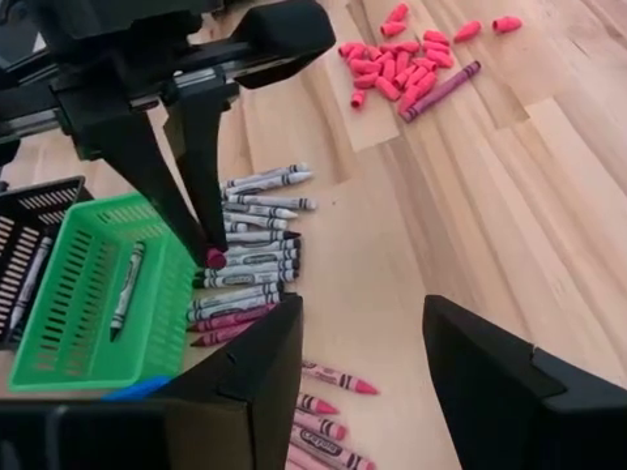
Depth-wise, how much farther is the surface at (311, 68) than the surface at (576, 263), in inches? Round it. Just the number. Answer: 7
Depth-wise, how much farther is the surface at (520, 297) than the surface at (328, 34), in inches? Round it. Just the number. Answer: 2
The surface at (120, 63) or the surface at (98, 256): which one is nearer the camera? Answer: surface at (120, 63)
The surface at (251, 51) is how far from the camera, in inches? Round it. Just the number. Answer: 8
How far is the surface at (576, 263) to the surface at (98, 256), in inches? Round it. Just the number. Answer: 15
